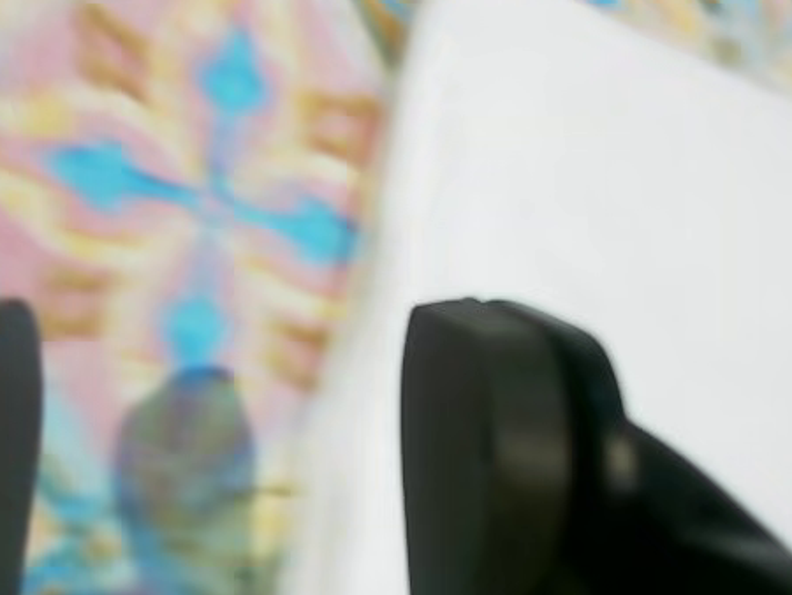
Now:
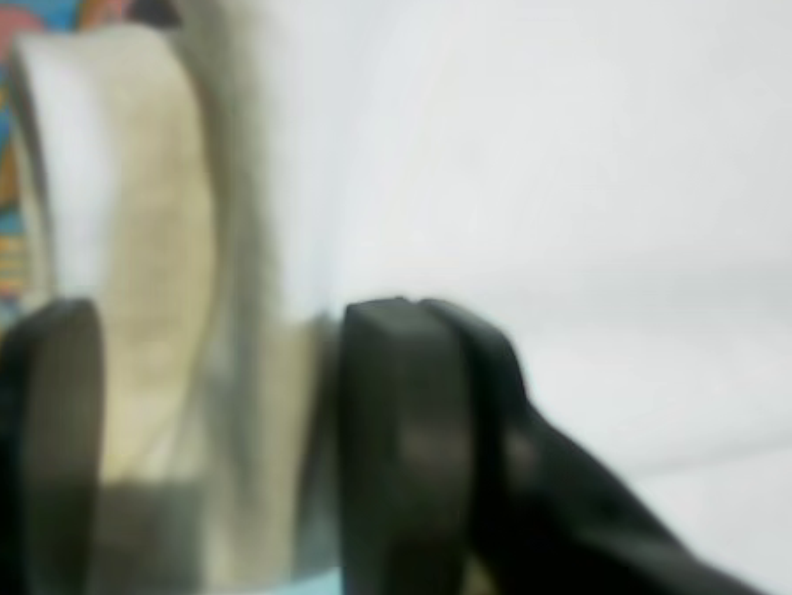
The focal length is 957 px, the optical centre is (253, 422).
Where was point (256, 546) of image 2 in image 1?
out of view
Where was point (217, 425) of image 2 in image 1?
out of view
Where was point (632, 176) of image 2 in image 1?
out of view
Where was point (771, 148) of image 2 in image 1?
out of view
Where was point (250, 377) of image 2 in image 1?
out of view
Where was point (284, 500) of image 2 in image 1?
out of view
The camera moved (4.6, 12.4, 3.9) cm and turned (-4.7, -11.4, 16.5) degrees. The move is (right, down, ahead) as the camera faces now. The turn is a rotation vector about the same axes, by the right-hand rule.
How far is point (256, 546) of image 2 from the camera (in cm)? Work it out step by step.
Same point in image 1: out of view, so can't triangulate
Depth by eye ≈ 12.0 cm
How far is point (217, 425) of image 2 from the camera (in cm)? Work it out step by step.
Same point in image 1: out of view, so can't triangulate
Depth by eye ≈ 11.8 cm
